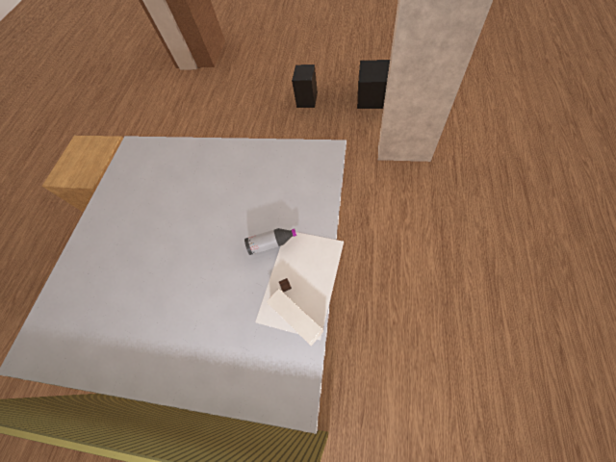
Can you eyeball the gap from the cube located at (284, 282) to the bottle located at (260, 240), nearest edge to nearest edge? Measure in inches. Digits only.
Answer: 5.2
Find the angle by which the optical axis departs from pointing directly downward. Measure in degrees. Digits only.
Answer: 28
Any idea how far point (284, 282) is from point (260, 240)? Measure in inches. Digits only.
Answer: 7.2
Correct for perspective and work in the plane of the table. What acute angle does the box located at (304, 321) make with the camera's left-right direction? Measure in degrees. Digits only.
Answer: 42
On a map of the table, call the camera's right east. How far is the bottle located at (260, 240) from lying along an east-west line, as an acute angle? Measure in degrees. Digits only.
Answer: 16
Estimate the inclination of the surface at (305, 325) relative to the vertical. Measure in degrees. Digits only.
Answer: 90
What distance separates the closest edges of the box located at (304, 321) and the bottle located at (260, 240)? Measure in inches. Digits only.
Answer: 6.7
